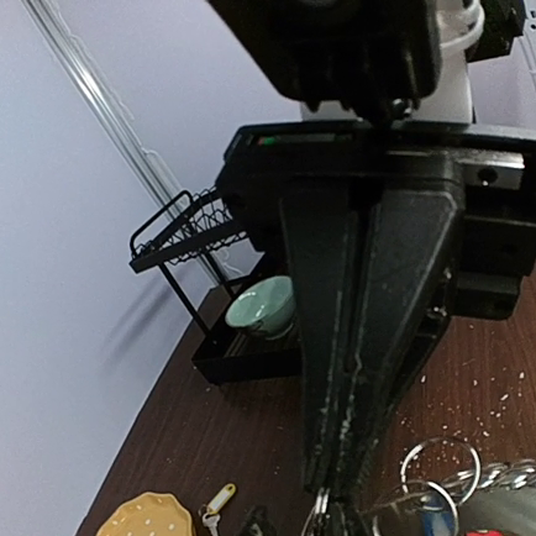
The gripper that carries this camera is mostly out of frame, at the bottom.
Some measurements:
The approach-axis offset between the TCP and the yellow-tagged key is 255 millimetres.
To reach the yellow-tagged key, the hand has to go left.
